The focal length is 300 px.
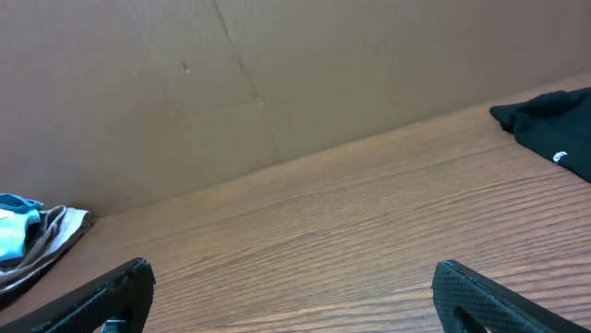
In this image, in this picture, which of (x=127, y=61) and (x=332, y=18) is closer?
(x=332, y=18)

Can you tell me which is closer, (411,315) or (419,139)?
(411,315)

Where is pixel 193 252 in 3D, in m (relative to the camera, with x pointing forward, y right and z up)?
(0.468, -0.156, -0.137)

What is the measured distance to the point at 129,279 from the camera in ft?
0.268

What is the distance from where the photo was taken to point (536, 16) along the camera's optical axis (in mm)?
521

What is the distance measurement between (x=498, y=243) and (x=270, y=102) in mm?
443

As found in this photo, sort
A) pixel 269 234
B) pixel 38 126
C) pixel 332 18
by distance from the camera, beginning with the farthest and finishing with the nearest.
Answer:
1. pixel 38 126
2. pixel 332 18
3. pixel 269 234

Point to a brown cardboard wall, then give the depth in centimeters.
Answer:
(231, 83), 58.1 centimeters

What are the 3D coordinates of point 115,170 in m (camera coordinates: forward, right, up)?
(0.677, -0.402, -0.012)

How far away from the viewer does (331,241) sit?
38.1 centimetres

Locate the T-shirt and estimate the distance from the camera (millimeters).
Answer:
(14,229), 546 millimeters

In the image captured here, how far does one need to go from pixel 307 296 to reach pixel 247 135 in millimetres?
390

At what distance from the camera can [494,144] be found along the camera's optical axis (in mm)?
443

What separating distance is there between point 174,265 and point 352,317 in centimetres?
29.2

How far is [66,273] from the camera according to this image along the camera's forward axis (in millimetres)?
553

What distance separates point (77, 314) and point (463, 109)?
25.94 inches

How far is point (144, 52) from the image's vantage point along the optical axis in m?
0.554

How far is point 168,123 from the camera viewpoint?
620 mm

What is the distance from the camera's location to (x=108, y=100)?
59.9 centimetres
